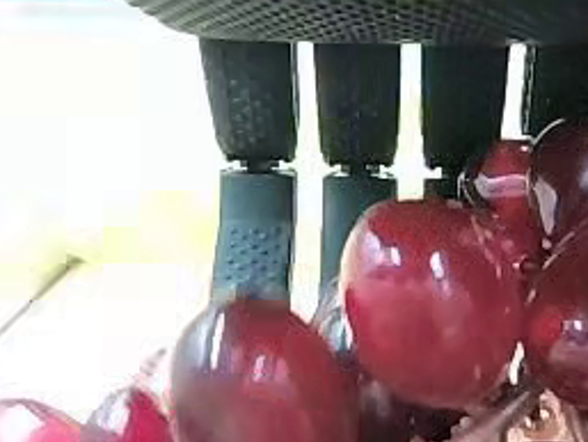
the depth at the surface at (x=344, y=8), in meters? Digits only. 0.074
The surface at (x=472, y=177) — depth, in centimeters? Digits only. 11.5
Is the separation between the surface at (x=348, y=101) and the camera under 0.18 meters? Yep.
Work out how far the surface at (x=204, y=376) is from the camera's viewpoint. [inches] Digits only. 3.0
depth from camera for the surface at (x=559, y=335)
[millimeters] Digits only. 74
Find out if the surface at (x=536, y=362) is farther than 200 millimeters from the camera Nope.
